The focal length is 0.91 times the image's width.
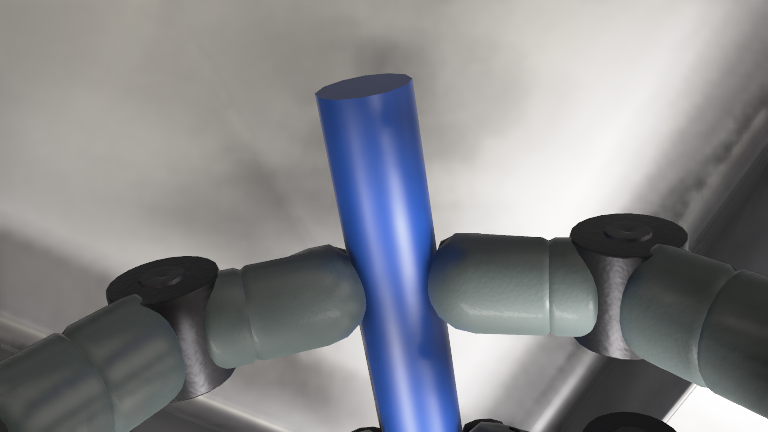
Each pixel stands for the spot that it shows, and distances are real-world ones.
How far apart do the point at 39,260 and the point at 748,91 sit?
0.17 meters

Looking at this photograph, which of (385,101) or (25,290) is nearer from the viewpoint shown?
(385,101)

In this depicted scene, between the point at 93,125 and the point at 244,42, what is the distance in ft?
0.13

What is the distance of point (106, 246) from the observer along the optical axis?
17.1cm

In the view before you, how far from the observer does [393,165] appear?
0.322 feet

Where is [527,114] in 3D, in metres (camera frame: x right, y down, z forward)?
(0.032, -0.023, 0.157)

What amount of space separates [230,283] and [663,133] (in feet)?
0.35

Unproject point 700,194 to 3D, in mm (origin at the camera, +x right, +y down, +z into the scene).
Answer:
(74, -5, 164)

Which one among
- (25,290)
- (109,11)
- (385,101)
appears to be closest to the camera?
(385,101)

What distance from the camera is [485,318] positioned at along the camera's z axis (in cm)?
10.2

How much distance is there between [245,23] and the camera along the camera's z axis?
5.91 inches

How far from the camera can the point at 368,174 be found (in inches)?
3.86

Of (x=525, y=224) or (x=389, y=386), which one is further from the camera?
(x=525, y=224)

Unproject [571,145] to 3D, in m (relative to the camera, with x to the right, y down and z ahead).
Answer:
(0.043, -0.016, 0.160)

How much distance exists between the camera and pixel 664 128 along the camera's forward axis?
0.519 feet

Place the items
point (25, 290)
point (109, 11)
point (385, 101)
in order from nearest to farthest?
point (385, 101)
point (109, 11)
point (25, 290)

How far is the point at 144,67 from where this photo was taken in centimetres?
15.4

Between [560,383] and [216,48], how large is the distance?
120 mm

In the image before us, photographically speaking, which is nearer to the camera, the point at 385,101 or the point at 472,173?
the point at 385,101

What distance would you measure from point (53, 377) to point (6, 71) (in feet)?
0.32

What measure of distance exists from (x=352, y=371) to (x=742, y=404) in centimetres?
11.4

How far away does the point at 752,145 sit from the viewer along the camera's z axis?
0.520 feet

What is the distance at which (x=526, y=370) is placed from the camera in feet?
0.60
